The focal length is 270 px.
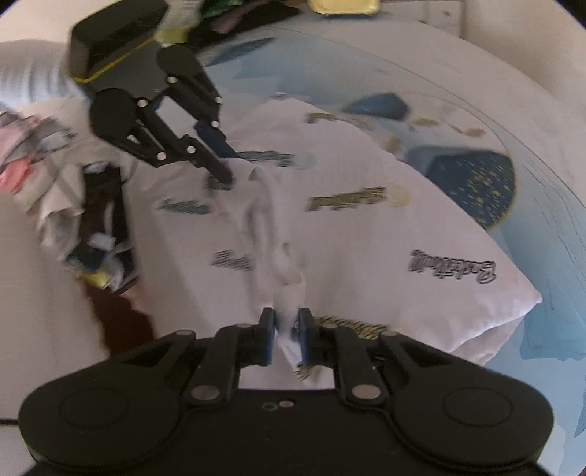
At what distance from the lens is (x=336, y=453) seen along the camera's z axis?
4.0 centimetres

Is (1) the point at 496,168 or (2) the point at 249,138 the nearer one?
(1) the point at 496,168

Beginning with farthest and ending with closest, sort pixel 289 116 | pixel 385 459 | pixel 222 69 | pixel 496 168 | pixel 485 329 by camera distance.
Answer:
pixel 222 69 > pixel 289 116 > pixel 496 168 > pixel 485 329 > pixel 385 459

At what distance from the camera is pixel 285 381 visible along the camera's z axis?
0.189 m

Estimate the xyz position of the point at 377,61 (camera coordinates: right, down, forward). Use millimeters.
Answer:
(131, -313, 347)

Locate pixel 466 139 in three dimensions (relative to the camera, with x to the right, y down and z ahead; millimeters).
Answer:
(196, -133, 251)

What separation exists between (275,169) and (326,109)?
123 millimetres

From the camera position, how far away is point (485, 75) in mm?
294

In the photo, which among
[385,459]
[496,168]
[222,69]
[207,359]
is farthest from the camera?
[222,69]

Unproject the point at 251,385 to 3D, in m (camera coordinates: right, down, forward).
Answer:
(-0.036, 0.104, 0.197)

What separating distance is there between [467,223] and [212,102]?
0.849 feet

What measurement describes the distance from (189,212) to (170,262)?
0.060 m

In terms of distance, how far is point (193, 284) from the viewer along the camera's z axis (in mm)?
250

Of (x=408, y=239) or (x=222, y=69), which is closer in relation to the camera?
(x=408, y=239)

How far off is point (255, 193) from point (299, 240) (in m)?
0.069

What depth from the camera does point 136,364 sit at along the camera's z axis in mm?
67

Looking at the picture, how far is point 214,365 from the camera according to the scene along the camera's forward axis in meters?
0.068

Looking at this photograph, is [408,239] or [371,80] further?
[371,80]

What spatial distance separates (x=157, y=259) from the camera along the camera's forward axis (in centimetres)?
27.6

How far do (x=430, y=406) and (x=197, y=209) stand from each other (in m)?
0.288

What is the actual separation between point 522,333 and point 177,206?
1.230 feet

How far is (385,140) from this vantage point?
0.901ft

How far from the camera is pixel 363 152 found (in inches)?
10.11
